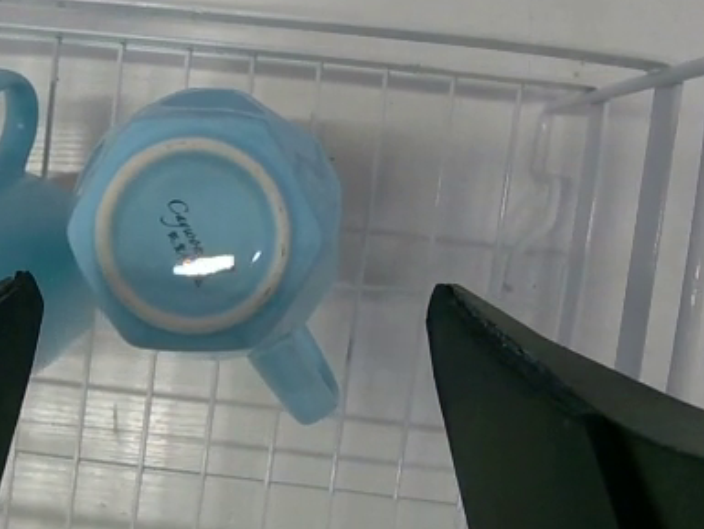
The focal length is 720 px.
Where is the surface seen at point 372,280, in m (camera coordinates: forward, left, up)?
(0.332, -0.008, -0.007)

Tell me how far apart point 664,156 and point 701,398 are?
166 mm

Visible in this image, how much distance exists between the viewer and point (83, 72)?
0.31 m

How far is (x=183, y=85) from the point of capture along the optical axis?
12.41 inches

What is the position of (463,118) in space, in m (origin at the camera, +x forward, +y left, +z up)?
(0.328, -0.050, 0.066)

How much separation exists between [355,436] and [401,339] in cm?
5.0

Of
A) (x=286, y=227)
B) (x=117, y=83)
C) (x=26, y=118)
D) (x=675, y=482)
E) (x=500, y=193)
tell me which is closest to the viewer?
(x=675, y=482)

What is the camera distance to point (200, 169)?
167 millimetres

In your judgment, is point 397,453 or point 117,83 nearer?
point 117,83

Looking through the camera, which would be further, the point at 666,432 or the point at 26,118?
the point at 26,118

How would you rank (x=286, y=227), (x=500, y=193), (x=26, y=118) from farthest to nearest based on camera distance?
(x=500, y=193)
(x=26, y=118)
(x=286, y=227)

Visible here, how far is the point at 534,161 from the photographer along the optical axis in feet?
1.09

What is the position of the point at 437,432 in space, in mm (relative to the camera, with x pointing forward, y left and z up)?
(343, -38, -77)

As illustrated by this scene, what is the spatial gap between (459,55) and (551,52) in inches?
4.07

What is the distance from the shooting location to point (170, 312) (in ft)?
0.56

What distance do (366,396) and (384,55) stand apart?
15.5 cm

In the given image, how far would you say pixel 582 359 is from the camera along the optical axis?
4.24 inches

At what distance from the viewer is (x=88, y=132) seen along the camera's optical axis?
1.029 feet

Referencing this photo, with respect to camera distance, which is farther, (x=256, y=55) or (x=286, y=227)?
(x=256, y=55)

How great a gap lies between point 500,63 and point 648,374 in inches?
6.17

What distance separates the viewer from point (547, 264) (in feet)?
1.11

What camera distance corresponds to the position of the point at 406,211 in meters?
0.33

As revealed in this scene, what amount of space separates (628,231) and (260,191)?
22.5 centimetres
